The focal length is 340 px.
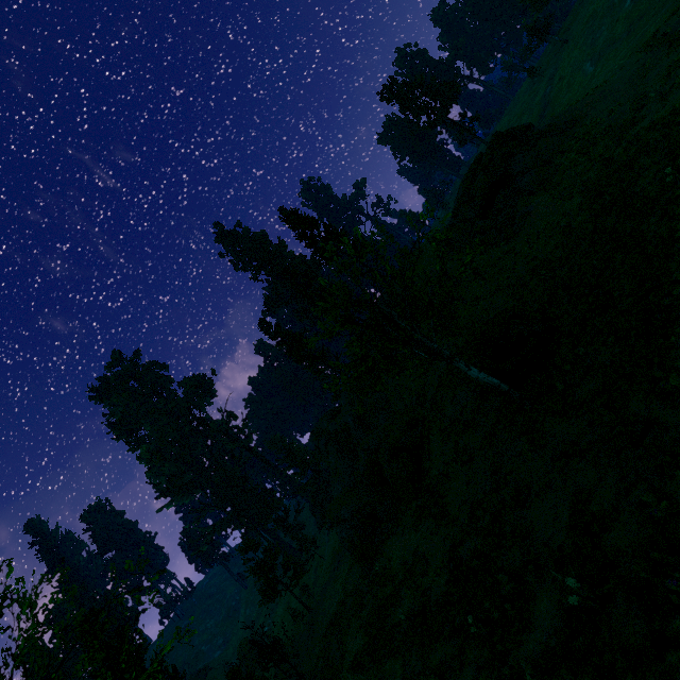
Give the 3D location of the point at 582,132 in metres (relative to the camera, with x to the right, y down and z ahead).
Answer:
(15.95, -13.65, 22.34)

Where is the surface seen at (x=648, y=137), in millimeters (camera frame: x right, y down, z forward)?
(15064, -9878, 16594)

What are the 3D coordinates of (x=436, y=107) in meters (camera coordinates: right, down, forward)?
(14.88, -35.93, 52.62)

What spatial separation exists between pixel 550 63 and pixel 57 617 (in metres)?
150

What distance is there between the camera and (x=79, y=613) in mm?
14633

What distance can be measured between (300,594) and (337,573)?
2642 centimetres

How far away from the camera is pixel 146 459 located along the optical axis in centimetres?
7412

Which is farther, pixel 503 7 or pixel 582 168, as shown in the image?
pixel 503 7

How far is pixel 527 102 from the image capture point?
57.5 m

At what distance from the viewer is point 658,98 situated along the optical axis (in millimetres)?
17641

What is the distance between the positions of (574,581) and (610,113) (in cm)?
2724

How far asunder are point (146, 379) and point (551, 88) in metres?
90.5

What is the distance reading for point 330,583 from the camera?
3781 centimetres

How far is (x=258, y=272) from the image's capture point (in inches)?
2559

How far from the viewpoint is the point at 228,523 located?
226ft

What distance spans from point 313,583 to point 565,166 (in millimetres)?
65084

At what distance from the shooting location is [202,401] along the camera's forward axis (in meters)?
70.6

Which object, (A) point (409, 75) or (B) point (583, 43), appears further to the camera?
(A) point (409, 75)

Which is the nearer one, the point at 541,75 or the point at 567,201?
the point at 567,201

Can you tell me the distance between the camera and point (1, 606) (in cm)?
1291

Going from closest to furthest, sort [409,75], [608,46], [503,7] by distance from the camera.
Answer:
[608,46]
[409,75]
[503,7]

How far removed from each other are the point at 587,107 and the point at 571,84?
82.0 feet

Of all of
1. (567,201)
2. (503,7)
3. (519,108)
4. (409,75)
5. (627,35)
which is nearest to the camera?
(567,201)
